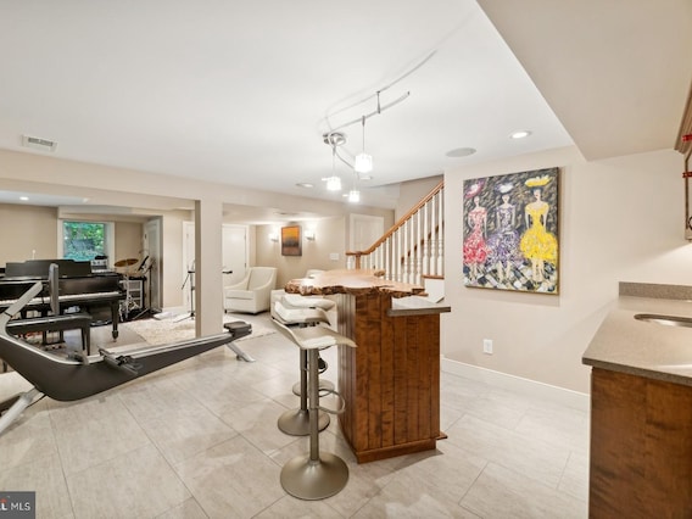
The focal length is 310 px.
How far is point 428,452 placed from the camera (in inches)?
80.8

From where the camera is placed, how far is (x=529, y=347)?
292cm

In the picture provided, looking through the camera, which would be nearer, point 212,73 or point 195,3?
point 195,3

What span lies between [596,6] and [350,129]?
1.59 metres

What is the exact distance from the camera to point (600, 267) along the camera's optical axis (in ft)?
8.46

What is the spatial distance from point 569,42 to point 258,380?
3388 mm

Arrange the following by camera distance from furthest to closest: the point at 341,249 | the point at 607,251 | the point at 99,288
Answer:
the point at 341,249 → the point at 99,288 → the point at 607,251

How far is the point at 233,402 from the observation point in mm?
2723

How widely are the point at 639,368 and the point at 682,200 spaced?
7.09 feet

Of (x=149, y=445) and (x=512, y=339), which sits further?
(x=512, y=339)

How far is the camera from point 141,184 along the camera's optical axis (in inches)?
143

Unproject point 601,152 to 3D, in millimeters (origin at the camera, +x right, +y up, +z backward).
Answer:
(1951, 816, -2407)

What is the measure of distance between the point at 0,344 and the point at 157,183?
2.28m

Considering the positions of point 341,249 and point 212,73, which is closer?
point 212,73

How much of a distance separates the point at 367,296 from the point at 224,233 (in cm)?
666

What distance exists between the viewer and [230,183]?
4.26 m

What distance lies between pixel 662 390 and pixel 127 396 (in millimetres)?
3601

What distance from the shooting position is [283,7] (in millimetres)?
1176

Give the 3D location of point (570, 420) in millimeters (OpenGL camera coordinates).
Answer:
(1766, -1272, -2470)

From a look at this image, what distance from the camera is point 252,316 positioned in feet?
21.8

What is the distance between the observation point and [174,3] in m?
1.15

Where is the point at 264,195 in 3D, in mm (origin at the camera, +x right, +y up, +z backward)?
(-1251, 981, -4737)

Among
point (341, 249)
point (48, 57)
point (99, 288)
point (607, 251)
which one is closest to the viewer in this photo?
point (48, 57)
